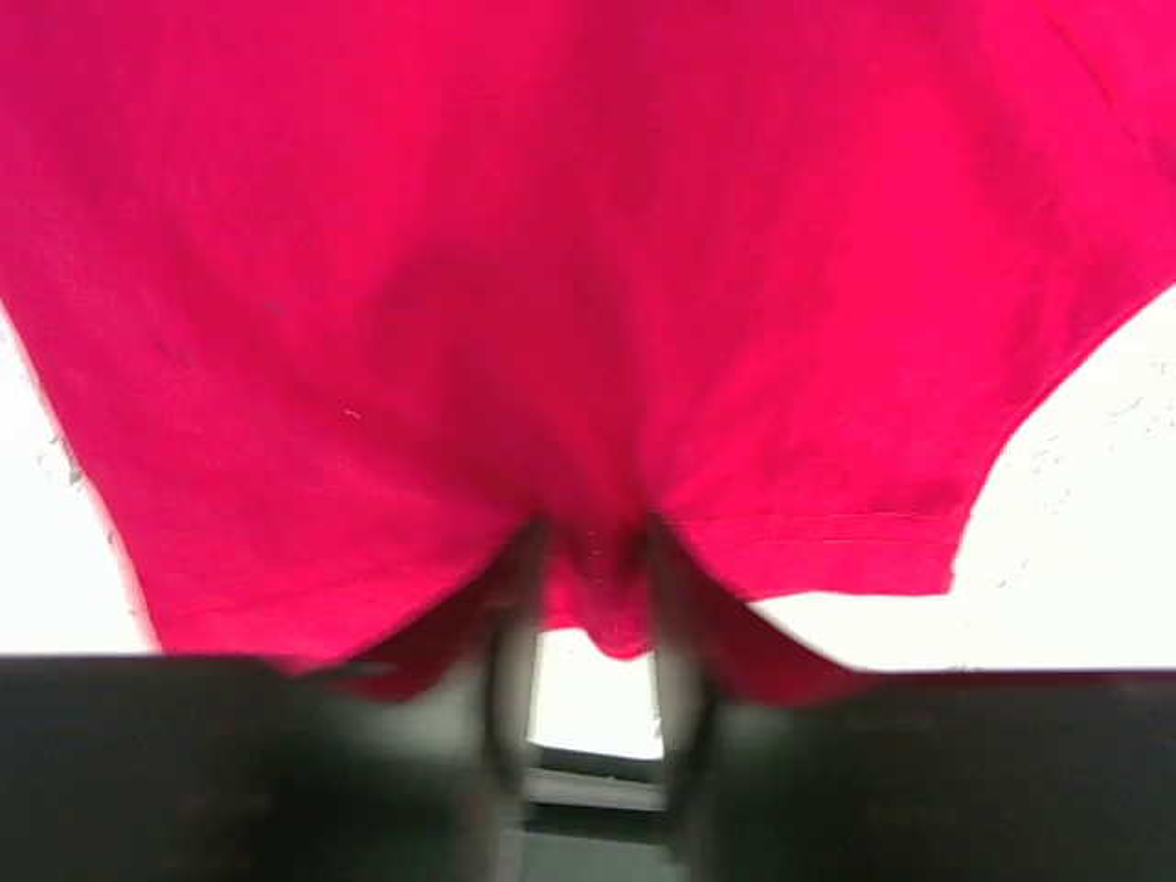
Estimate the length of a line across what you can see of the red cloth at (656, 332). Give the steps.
Physical size ≈ 19.6 cm
Endpoints: (21, 332), (1108, 332)
Apparent size = 1108 - 21 = 1087 px
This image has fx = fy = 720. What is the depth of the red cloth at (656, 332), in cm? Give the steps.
Distance from the camera = focal length * physical size / apparent size = 720 * 19.6 / 1087 = 13.0 cm
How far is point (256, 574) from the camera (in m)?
0.143
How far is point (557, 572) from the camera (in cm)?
15.3
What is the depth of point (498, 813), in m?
0.069
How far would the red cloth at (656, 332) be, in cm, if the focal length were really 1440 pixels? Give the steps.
Distance from the camera = focal length * physical size / apparent size = 1440 * 19.6 / 1087 = 26.0 cm
